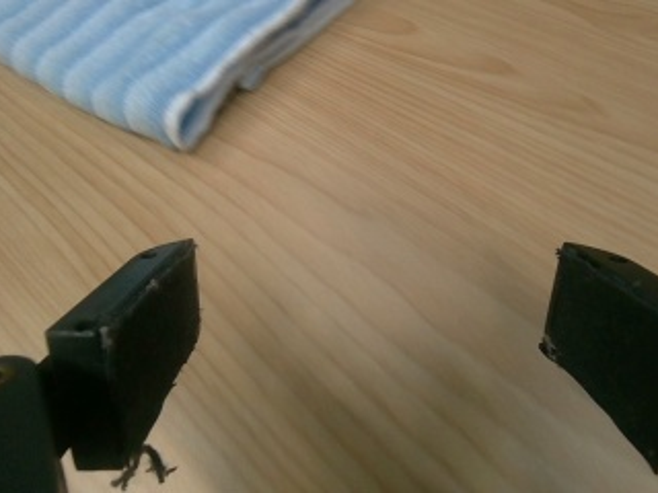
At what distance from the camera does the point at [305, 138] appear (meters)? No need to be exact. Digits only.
0.18
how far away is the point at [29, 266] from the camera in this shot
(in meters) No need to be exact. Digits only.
0.16
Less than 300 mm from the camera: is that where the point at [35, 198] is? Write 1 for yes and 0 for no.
1
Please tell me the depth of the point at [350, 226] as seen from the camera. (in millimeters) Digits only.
154
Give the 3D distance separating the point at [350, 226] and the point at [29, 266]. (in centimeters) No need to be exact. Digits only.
11
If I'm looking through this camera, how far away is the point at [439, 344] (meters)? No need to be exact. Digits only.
0.13
